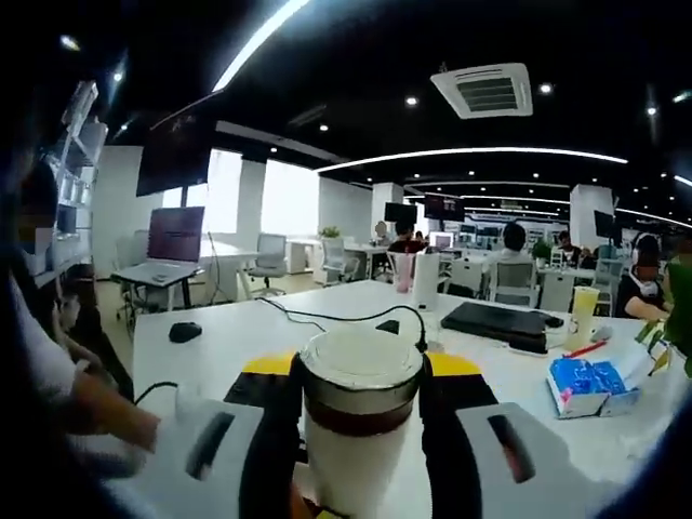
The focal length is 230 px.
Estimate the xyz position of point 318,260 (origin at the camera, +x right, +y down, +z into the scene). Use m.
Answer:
(-0.741, 0.155, 4.255)

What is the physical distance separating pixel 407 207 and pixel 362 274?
145.4 centimetres

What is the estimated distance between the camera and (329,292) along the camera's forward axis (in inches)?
39.85

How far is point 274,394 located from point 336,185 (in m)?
6.53

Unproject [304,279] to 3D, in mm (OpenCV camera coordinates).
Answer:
(-1021, 529, 4264)

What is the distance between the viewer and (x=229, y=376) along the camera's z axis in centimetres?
34.0

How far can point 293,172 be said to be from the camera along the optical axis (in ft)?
17.62

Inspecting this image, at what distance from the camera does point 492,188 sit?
5.37 metres

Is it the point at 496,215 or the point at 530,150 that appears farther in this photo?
the point at 496,215

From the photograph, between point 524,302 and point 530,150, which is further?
point 530,150

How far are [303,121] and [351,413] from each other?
13.991ft

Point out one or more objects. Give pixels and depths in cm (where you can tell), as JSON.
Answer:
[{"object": "pale yellow drink cup", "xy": [586, 308]}, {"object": "computer mouse", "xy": [185, 330], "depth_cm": 42.6}, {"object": "black laptop", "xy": [503, 321], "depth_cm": 58.4}, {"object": "black cable", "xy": [324, 318]}, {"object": "blue tissue pack", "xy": [584, 384]}]

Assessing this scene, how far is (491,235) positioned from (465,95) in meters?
4.07

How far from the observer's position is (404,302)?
0.92 m

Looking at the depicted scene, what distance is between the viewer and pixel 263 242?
10.692 ft

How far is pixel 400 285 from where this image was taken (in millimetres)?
1097

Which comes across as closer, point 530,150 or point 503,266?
point 503,266

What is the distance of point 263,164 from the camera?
15.269ft
